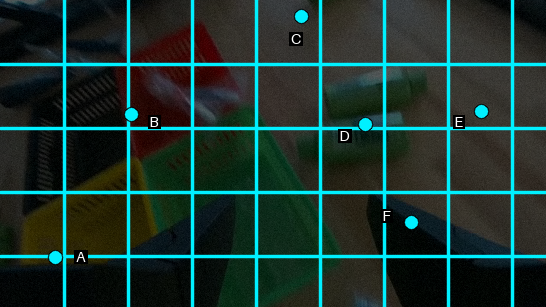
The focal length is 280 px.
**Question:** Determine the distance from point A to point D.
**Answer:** Looks like 300 millimetres.

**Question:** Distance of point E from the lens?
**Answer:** That's 256 millimetres.

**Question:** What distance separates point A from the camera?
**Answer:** About 251 millimetres.

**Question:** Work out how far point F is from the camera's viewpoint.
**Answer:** Estimated at 76 millimetres.

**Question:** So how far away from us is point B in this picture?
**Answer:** Estimated at 289 millimetres.

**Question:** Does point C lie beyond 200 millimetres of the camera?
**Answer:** Yes.

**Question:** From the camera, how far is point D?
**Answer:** 250 millimetres.

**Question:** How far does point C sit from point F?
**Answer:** Roughly 368 millimetres.

